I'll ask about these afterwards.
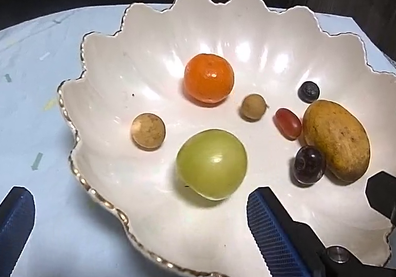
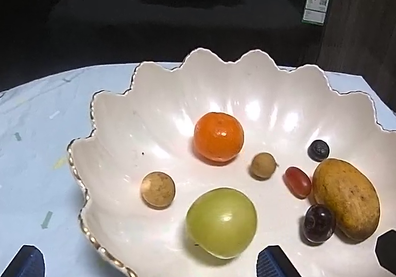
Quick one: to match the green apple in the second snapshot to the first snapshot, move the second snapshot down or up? up
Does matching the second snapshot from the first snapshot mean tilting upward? yes
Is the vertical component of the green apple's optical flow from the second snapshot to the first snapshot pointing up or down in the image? up
